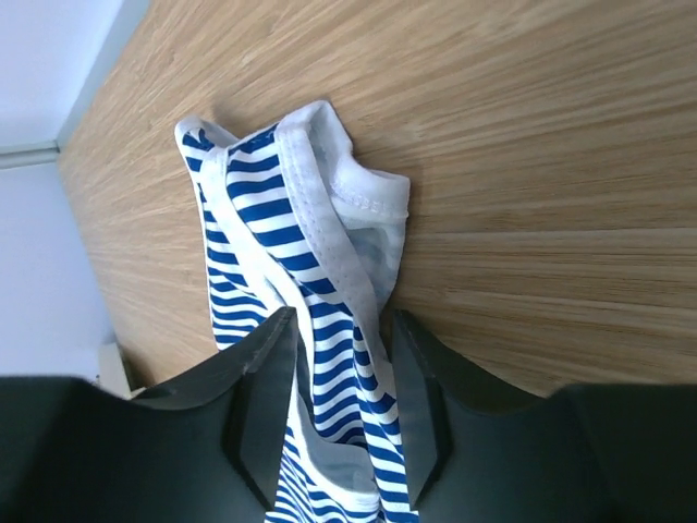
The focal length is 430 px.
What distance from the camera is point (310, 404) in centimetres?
16.2

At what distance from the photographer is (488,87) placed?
102 millimetres

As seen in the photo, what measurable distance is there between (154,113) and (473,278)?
24.0 centimetres

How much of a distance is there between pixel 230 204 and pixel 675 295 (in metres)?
0.127

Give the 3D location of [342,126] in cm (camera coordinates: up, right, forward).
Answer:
(4.5, -0.3, 14.2)

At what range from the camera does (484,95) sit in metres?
0.104

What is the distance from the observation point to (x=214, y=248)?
194mm

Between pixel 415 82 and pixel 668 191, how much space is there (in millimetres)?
67

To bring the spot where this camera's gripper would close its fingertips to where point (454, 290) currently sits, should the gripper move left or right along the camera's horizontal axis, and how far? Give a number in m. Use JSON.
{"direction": "right", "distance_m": 0.035}

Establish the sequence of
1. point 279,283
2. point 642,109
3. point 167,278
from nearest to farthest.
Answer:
point 642,109 → point 279,283 → point 167,278

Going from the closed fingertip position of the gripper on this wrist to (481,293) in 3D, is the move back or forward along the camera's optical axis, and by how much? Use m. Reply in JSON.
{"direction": "back", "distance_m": 0.027}

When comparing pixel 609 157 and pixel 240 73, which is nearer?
pixel 609 157

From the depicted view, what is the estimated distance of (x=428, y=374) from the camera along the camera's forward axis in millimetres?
85

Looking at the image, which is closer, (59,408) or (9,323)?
(59,408)

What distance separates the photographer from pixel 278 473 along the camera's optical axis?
115mm

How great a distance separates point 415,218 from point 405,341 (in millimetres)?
39

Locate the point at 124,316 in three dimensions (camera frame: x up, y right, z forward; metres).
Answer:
(-0.078, -0.315, 0.593)

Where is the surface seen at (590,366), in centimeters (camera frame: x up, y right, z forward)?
(-2.6, 5.9, 10.4)

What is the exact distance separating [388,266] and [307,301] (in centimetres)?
3.0

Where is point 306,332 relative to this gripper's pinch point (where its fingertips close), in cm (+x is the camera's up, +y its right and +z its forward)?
(-0.7, -1.3, 0.2)

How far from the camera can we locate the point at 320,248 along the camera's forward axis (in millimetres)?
133

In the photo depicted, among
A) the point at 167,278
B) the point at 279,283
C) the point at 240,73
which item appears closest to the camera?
the point at 279,283

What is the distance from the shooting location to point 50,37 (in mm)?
304

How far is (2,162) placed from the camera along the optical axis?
0.653 m

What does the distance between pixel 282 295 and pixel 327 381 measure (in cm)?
3.5

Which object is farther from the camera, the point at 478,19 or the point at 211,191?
the point at 211,191

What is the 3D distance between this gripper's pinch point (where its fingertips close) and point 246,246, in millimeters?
42
